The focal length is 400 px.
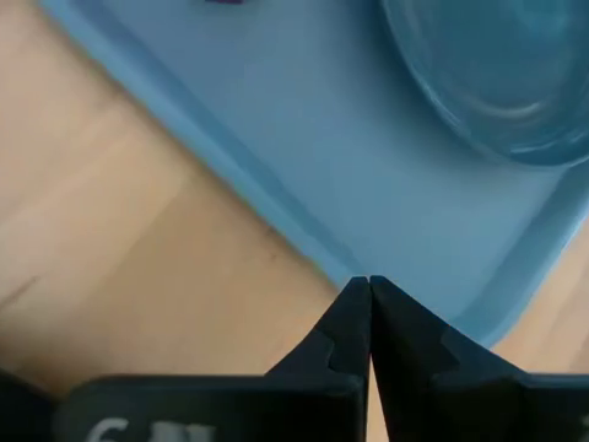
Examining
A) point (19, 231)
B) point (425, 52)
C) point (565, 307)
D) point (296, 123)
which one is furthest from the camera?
point (565, 307)

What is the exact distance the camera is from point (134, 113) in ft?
0.62

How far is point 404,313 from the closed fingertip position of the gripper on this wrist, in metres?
0.03

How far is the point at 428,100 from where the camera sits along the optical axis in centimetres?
23.4

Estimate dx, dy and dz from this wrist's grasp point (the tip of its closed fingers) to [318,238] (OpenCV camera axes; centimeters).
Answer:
(-0.5, -1.0, 11.7)

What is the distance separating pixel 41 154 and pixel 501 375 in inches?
7.54

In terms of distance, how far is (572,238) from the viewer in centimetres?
32.1

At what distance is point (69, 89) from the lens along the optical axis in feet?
0.59

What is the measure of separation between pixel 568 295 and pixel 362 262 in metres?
0.22

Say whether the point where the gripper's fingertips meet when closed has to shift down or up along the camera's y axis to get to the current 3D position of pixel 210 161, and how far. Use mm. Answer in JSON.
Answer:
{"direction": "up", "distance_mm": 49}

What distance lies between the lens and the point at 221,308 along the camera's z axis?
214mm

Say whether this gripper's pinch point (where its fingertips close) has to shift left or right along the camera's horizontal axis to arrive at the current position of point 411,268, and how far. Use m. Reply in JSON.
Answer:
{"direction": "right", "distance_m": 0.060}

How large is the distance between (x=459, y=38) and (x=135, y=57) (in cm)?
19.7

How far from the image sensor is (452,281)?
27.4cm

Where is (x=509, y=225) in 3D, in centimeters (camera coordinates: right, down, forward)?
(16.5, 0.3, 29.0)

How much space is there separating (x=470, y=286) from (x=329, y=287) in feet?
0.38

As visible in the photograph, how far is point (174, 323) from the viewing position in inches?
8.08

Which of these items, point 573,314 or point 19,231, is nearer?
point 19,231

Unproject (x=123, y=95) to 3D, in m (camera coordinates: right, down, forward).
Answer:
(-0.077, -0.057, 0.186)

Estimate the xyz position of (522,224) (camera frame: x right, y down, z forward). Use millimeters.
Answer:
(177, 2, 294)

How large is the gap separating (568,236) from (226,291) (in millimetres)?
284

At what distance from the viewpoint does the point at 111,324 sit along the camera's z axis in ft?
0.64

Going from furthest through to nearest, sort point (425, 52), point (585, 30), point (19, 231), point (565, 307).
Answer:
1. point (565, 307)
2. point (585, 30)
3. point (425, 52)
4. point (19, 231)

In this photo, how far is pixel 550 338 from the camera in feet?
1.06

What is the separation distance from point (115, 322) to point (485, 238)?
9.62 inches

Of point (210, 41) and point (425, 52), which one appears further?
point (425, 52)

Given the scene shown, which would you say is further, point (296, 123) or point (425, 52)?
point (425, 52)
